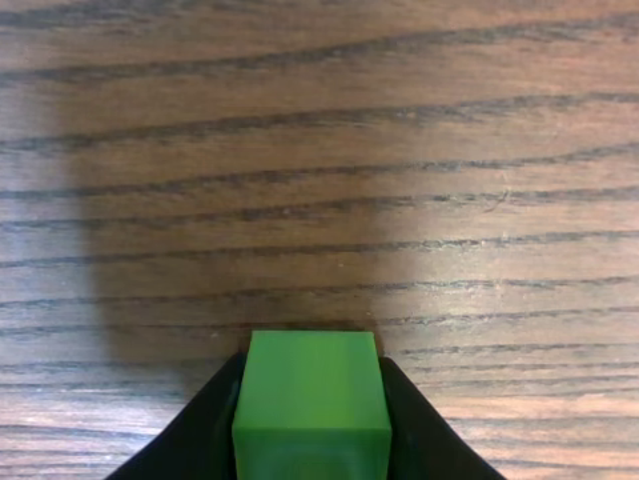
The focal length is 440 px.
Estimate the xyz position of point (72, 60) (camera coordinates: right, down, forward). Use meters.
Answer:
(-0.043, -0.031, 0.074)

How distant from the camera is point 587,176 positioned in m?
0.09

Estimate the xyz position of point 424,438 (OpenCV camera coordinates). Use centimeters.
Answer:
(1.5, 2.8, 6.2)

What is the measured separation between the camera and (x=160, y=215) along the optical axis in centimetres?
8.6

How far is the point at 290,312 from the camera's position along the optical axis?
0.313ft

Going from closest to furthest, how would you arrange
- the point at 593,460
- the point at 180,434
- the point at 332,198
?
1. the point at 180,434
2. the point at 332,198
3. the point at 593,460

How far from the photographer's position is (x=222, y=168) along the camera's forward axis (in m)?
0.08

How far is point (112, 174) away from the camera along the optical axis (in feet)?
0.27

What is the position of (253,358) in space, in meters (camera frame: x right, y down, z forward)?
(-0.013, 0.024, 0.086)

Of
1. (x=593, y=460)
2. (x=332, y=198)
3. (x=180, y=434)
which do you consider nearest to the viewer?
(x=180, y=434)

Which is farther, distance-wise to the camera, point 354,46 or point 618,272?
point 618,272

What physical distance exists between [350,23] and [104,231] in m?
0.06

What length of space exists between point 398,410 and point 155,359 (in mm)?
58

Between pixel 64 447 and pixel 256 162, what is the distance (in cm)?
8.9

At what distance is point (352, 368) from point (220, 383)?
25 mm

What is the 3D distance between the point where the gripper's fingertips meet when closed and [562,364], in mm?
61

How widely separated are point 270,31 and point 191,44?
0.55 inches

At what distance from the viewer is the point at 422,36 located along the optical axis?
0.08 metres

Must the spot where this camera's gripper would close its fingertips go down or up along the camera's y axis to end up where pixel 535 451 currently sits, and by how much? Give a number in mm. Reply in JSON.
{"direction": "down", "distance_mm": 27}

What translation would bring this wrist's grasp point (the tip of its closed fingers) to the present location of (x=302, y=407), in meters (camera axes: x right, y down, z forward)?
(-0.002, -0.001, -0.022)

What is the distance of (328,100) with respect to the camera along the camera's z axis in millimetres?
79

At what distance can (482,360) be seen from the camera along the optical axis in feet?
0.34

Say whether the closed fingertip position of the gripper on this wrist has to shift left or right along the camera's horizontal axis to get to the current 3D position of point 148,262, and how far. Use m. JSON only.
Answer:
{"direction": "left", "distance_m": 0.034}

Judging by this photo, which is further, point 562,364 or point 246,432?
point 562,364

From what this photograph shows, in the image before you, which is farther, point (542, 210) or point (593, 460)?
point (593, 460)

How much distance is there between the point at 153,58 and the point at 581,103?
0.257 feet

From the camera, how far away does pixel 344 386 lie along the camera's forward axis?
3.16 inches
